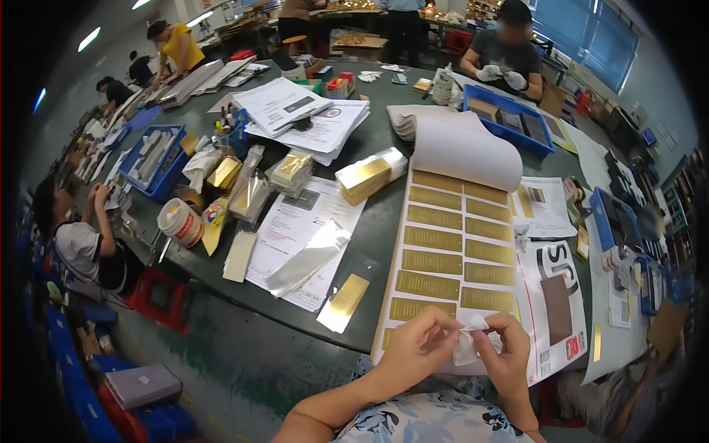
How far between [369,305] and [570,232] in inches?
23.61

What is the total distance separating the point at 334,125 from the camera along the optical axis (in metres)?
0.541

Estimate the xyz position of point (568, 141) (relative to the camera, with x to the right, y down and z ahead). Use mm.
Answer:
(909, -378, 637)

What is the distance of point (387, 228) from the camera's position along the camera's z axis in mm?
478

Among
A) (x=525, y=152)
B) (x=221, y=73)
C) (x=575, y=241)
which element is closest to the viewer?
(x=575, y=241)

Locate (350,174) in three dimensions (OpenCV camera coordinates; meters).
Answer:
(-0.029, -0.112, 0.476)

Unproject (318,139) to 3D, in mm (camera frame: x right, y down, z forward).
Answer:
(-112, -217, 524)

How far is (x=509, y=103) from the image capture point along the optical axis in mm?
669

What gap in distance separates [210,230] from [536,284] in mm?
805

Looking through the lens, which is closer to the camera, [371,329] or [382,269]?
[371,329]

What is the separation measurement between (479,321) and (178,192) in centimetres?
73.3

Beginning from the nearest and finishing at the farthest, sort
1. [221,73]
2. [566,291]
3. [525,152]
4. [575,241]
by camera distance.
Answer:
[566,291], [575,241], [525,152], [221,73]

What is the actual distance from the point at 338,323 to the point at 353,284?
0.262 feet

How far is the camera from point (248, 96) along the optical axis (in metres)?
0.590

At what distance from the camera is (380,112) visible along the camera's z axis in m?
0.676

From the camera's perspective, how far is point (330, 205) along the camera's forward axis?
20.09 inches

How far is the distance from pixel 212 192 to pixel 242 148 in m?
0.164

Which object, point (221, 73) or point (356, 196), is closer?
point (356, 196)

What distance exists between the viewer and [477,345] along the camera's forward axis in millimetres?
219

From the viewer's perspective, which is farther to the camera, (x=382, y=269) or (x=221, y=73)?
(x=221, y=73)

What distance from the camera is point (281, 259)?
451 millimetres

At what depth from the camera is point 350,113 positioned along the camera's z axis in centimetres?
55.6

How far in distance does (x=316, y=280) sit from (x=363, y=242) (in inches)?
4.82
